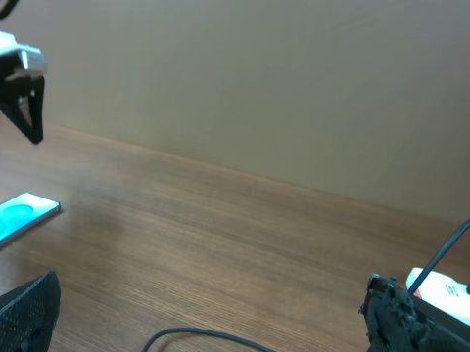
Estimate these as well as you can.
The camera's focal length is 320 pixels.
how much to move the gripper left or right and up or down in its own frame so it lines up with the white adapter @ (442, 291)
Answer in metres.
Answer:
You'd move 0.221 m right and 0.159 m down.
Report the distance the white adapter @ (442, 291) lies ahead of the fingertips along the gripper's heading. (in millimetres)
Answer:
Estimated 160 mm.
